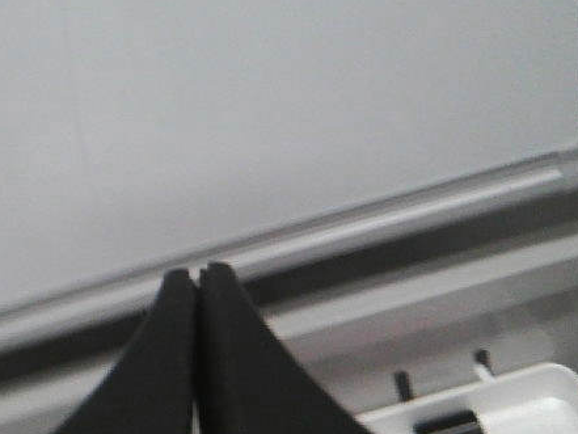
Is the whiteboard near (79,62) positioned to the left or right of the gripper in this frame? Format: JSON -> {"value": "left"}
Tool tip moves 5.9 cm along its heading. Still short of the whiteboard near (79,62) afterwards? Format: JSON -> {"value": true}
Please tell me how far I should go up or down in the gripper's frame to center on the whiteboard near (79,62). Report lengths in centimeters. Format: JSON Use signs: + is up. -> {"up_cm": 1.5}
